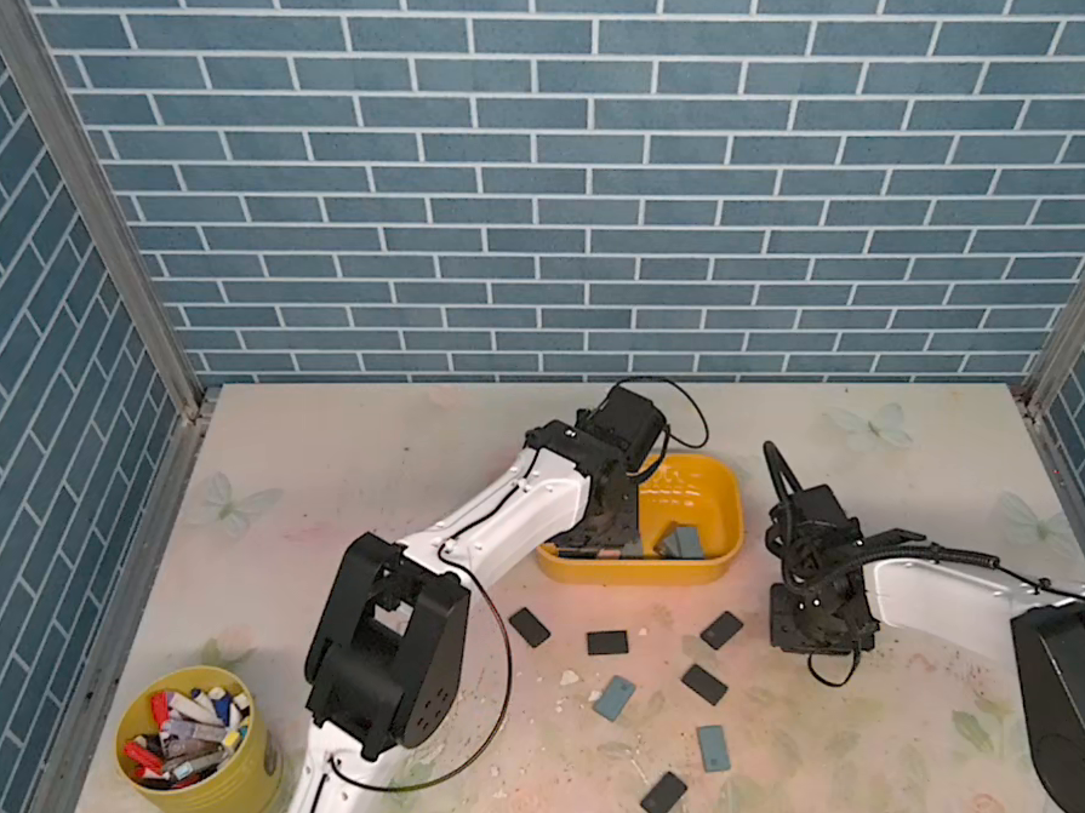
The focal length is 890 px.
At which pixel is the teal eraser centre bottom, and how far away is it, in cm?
(715, 757), 90.1 cm
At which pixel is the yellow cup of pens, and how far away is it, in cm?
(192, 743), 80.7 cm
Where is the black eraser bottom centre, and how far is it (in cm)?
(657, 802), 87.4 cm
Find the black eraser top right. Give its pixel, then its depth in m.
(726, 627), 1.000 m
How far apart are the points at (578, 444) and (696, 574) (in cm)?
34.2
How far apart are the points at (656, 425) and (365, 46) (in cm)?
48.5
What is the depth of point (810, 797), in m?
0.885
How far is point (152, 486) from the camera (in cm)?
118.6
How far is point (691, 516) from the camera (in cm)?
109.9
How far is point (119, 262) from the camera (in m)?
1.075
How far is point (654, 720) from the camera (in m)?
0.934
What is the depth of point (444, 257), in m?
1.100
